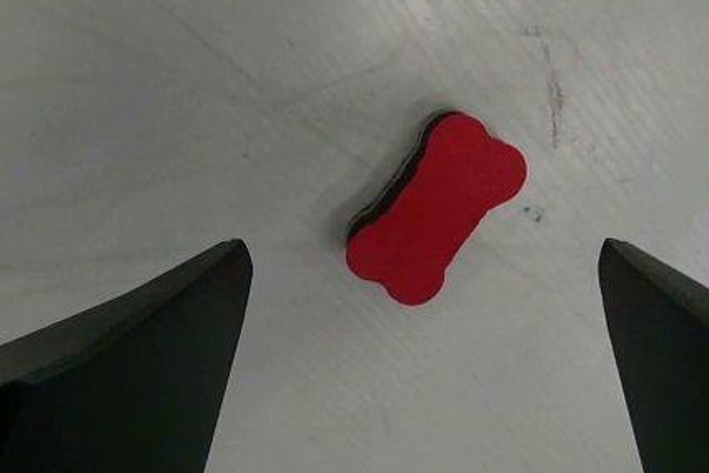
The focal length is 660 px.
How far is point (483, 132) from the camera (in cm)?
23.4
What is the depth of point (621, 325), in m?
0.136
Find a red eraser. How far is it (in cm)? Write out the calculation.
Pixel: (461, 170)
Endpoints: (377, 282), (489, 136)
Size in the image = sqrt((489 - 377)^2 + (282 - 136)^2) = 184 px
Actual size: about 6.8 cm
Distance = focal length * actual size / size in the image = 660 * 6.8 / 184 = 24.4 cm
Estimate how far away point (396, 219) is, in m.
0.238
